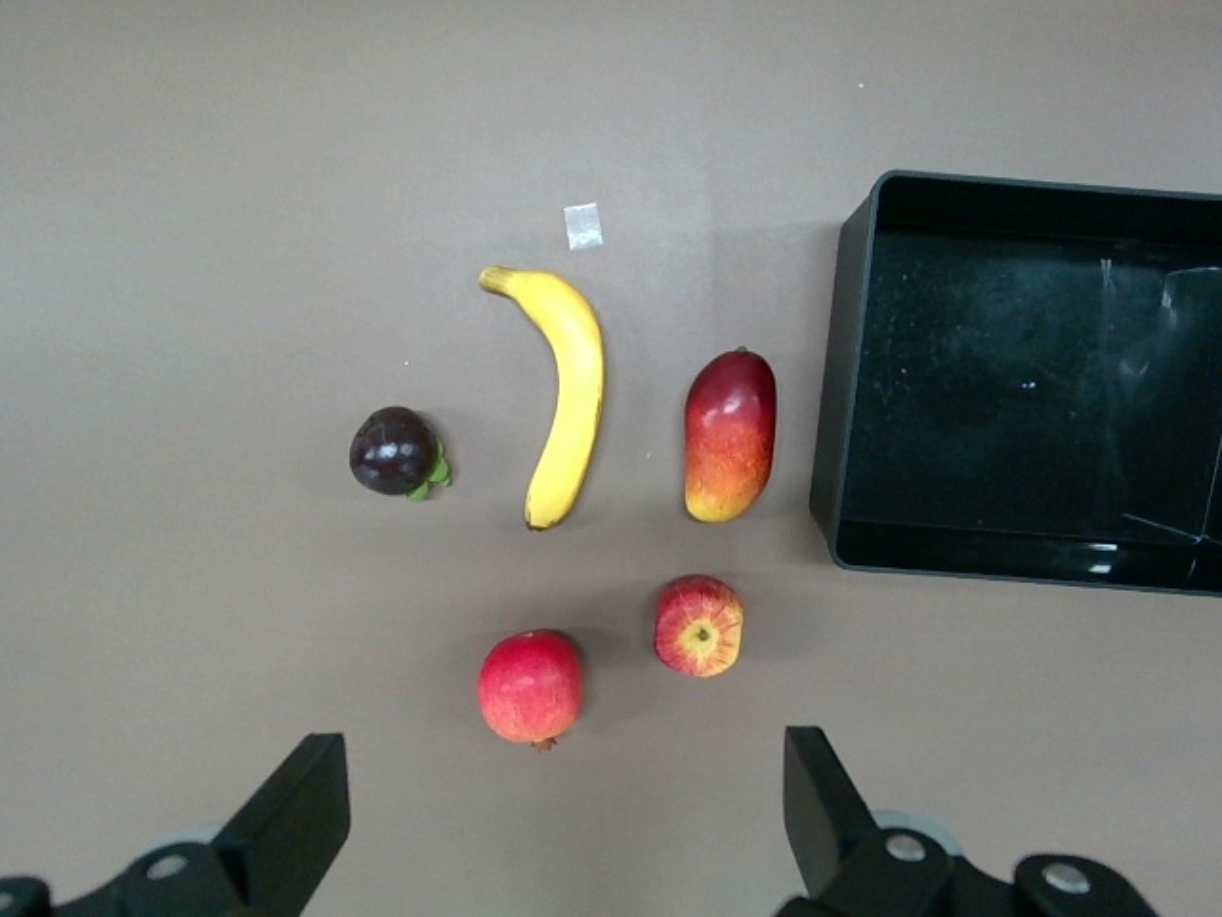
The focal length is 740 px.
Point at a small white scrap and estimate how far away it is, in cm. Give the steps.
Position in the image: (587, 228)
Opposite edges: (580, 204), (587, 250)
Size in pixels = √((587 - 580)² + (250 - 204)²) = 47 px
Physical size ≈ 3.2 cm
Depth = focal length × physical size / size in pixels = 740 × 3.2 / 47 = 50.4 cm
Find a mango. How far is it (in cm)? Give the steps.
Position in the image: (730, 432)
Opposite edges: (730, 352), (730, 518)
Size in pixels = 518 - 352 = 166 px
Physical size ≈ 11.4 cm
Depth = focal length × physical size / size in pixels = 740 × 11.4 / 166 = 50.8 cm
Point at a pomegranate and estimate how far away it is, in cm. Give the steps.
Position in the image: (529, 684)
Opposite edges: (529, 631), (529, 744)
Size in pixels = 744 - 631 = 113 px
Physical size ≈ 7.9 cm
Depth = focal length × physical size / size in pixels = 740 × 7.9 / 113 = 51.7 cm
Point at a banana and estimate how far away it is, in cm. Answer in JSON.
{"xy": [568, 392], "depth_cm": 51.2}
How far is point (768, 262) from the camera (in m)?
0.53
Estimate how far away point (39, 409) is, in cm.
55.5
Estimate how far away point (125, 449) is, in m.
0.56
